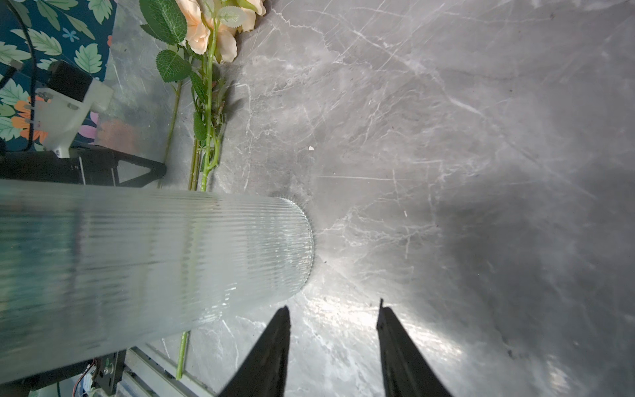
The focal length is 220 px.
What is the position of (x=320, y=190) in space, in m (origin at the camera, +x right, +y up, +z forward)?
(-0.009, 0.001, 0.194)

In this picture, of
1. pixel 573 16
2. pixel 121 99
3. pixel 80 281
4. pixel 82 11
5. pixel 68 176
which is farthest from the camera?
pixel 82 11

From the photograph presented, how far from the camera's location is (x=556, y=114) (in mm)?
122

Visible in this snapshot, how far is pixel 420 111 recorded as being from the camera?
6.24 inches

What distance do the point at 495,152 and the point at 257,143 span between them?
8.29 inches

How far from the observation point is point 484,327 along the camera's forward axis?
4.98 inches

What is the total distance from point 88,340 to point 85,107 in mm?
265

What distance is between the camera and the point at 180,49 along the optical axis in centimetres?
23.7

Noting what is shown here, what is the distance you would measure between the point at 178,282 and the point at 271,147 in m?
0.145

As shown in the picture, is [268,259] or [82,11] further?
[82,11]

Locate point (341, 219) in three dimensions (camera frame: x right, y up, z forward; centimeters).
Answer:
(0.9, -2.1, 18.0)

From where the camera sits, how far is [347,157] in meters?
0.184

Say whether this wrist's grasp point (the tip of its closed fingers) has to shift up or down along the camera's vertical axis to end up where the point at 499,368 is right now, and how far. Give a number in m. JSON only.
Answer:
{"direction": "down", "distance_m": 0.040}

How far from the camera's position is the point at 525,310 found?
0.119m

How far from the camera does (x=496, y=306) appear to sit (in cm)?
12.5

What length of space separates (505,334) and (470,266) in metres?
0.036

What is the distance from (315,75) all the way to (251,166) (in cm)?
10.9

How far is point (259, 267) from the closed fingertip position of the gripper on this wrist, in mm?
75

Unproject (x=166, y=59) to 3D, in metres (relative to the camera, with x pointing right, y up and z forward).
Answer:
(-0.165, 0.124, 0.221)

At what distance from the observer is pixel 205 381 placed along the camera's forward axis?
238 millimetres

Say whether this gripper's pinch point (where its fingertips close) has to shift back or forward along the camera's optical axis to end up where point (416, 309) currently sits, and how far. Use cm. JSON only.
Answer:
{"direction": "forward", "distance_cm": 5.1}

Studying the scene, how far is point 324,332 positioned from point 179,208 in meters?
0.134

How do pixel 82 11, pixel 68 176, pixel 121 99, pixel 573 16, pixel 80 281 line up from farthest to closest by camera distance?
1. pixel 82 11
2. pixel 121 99
3. pixel 68 176
4. pixel 573 16
5. pixel 80 281

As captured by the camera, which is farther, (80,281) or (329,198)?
(329,198)

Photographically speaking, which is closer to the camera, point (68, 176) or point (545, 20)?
point (545, 20)

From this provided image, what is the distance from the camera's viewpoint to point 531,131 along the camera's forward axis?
0.127m

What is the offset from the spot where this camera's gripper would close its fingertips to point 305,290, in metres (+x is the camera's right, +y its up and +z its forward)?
(-0.021, -0.028, 0.095)
